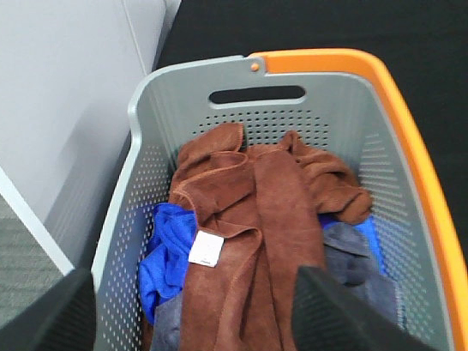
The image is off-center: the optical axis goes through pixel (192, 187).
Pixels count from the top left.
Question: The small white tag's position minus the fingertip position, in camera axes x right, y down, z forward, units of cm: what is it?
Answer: [1.3, 2.9, 28.4]

